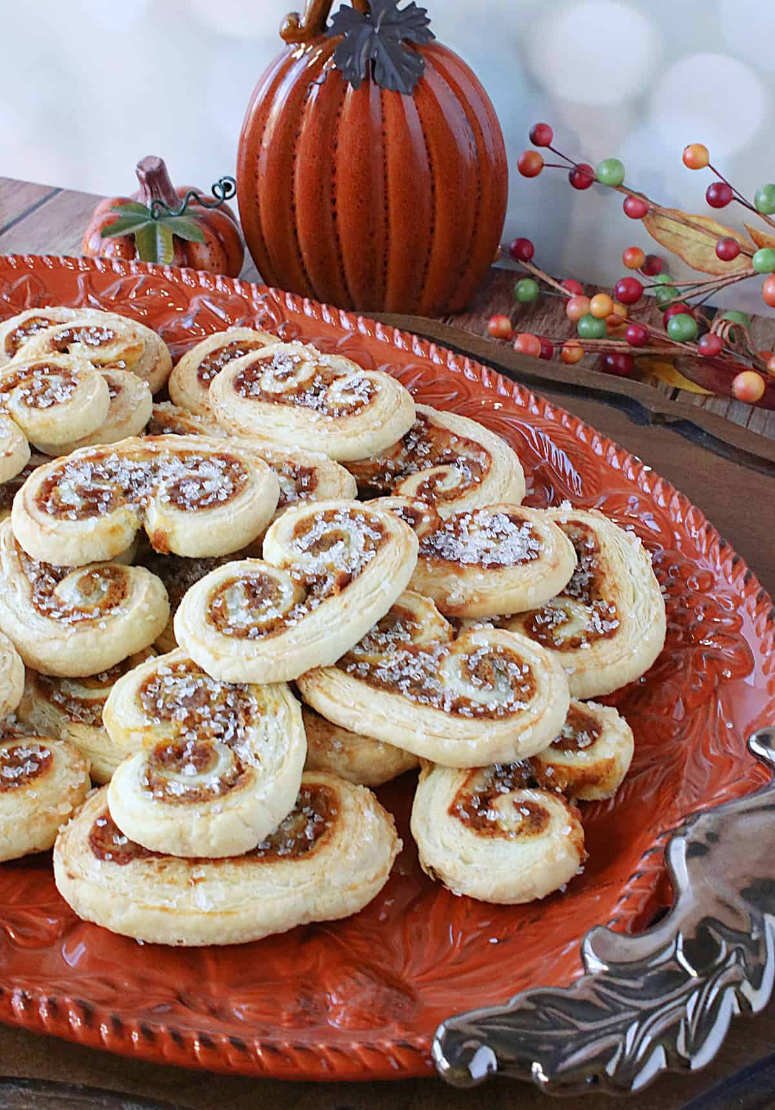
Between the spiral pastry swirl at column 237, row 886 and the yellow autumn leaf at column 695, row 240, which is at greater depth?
The yellow autumn leaf.

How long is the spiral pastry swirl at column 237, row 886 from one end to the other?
~3.4 inches.

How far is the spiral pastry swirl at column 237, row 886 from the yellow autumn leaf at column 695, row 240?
~13.7 inches.

